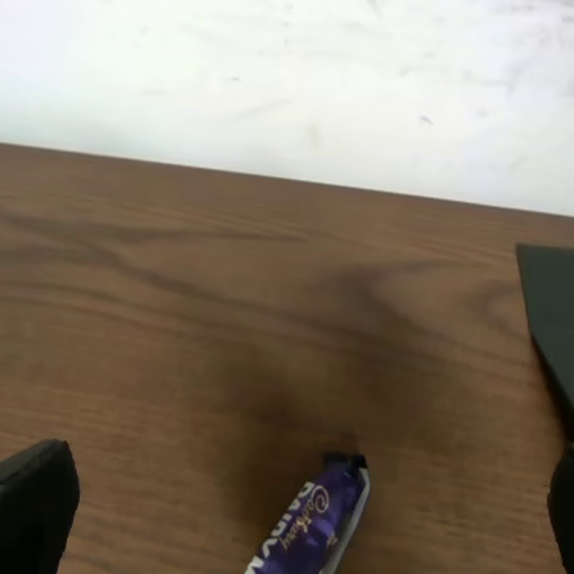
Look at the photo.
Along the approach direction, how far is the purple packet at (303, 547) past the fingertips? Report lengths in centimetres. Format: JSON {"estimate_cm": 9.2}
